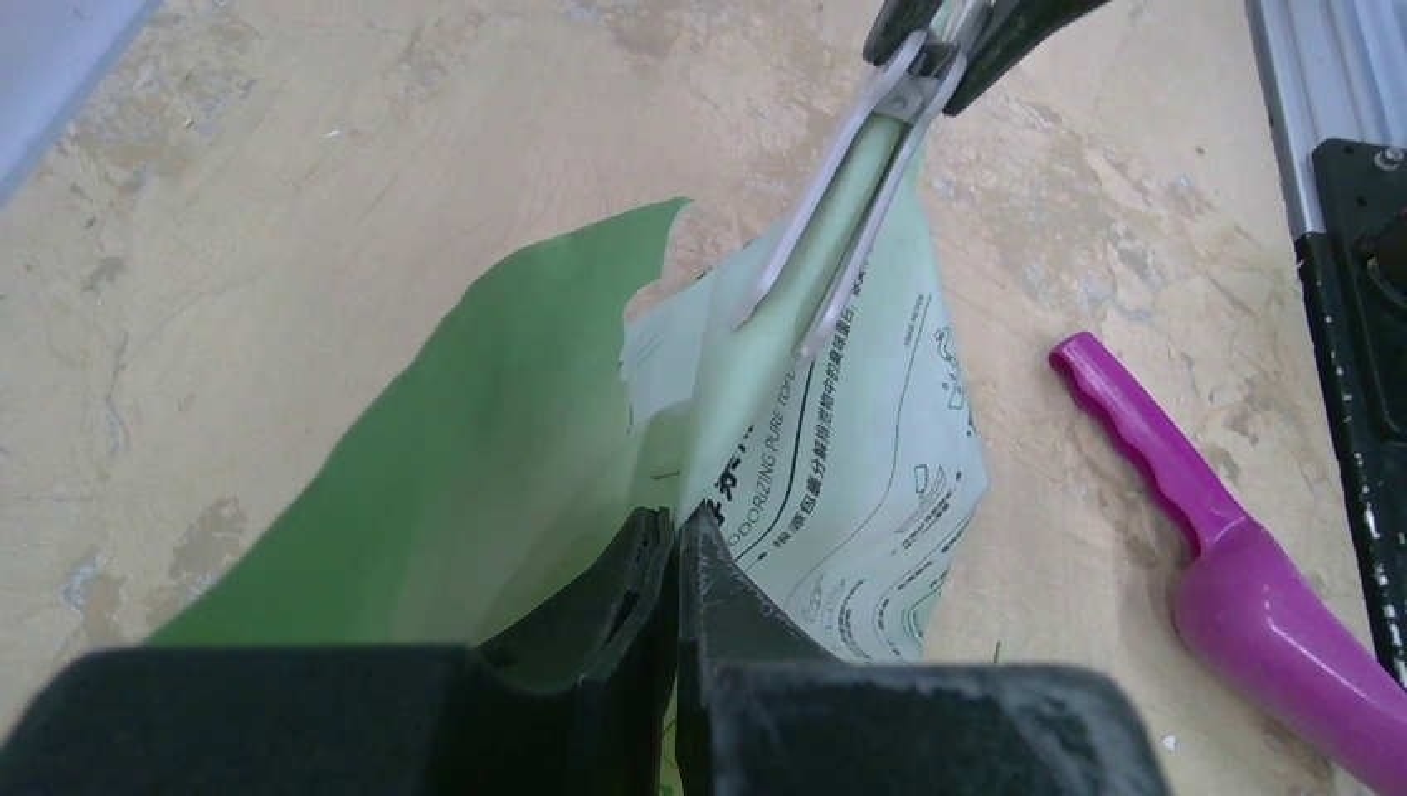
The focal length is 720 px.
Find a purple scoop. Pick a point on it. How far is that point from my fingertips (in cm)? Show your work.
Where the fingertips would meet: pixel (676, 525), depth ~ 14.8 cm
Purple scoop: pixel (1258, 626), depth ~ 27.0 cm
Forward = object depth - fingertip depth = 27.0 - 14.8 = 12.2 cm
Right of the fingertips ~ 21.6 cm
Down from the fingertips ~ 6.0 cm
Total distance = sqrt(forward**2 + right**2 + down**2) = sqrt(12.2**2 + 21.6**2 + 6.0**2) = 25.5 cm
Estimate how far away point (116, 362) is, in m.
0.340
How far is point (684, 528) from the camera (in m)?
0.129
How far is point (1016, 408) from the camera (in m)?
0.356
